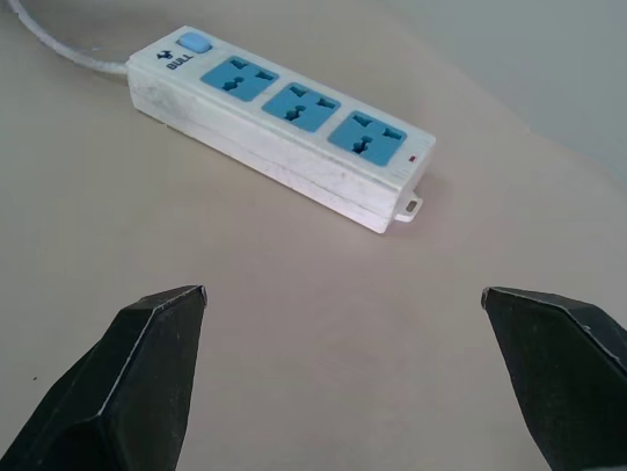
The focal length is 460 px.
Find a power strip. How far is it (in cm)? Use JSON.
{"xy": [350, 156], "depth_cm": 23.5}
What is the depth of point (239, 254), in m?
0.243
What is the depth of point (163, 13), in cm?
37.0
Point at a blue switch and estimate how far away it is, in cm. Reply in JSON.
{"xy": [195, 42], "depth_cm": 27.5}
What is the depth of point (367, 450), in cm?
18.9
